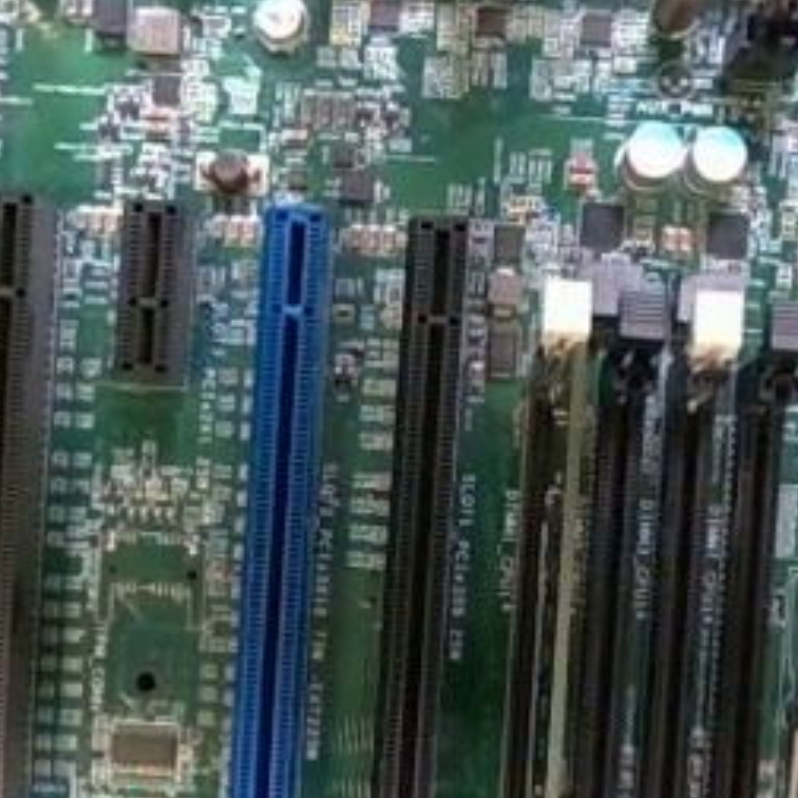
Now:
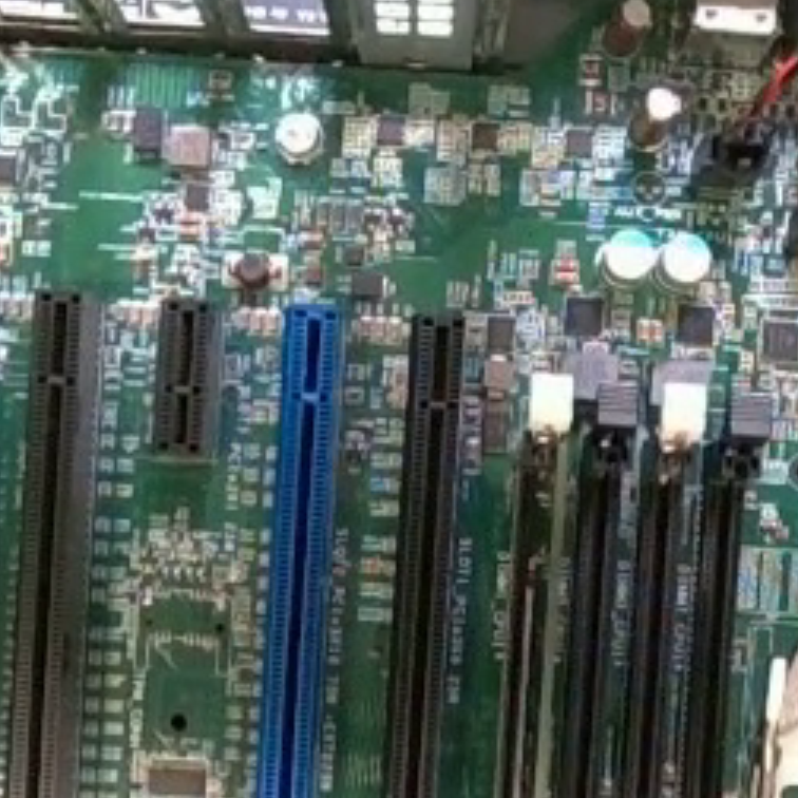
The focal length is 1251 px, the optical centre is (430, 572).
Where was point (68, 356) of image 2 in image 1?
[18, 264]
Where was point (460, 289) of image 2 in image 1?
[463, 194]
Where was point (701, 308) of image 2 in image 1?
[733, 215]
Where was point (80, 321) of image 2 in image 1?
[33, 226]
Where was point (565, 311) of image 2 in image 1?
[580, 219]
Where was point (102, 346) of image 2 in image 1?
[60, 258]
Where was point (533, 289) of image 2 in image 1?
[545, 194]
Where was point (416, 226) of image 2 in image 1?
[413, 123]
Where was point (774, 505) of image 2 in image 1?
out of view
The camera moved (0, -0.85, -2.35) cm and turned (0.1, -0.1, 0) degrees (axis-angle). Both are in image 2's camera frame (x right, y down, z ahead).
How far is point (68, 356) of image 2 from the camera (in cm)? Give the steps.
Same point in image 1: (18, 264)
Lens distortion: small
With the camera's turn undone = (18, 264) rotated by (-0.1, 0.1, 0) degrees = (21, 266)
Shift in y = 266 - 356 = -90 px
Pixels from centre = 266 - 572 = -306 px
Depth = (focal length × move down - pixels from centre × move ahead) / shift = (1251 × (-0.85) - (-306) × (-2.35)) / (-90) = (-1063.35 - 719.1) / (-90) = -1782.45 / (-90) = 19.8 cm
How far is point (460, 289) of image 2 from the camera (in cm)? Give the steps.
Same point in image 1: (463, 194)
Lens distortion: small
With the camera's turn undone = (463, 194) rotated by (-0.1, 0.1, 0) degrees = (465, 196)
Shift in y = 196 - 289 = -93 px
Pixels from centre = 196 - 572 = -376 px
Depth = (focal length × move down - pixels from centre × move ahead) / shift = (1251 × (-0.85) - (-376) × (-2.35)) / (-93) = (-1063.35 - 883.6) / (-93) = -1946.95 / (-93) = 20.9 cm
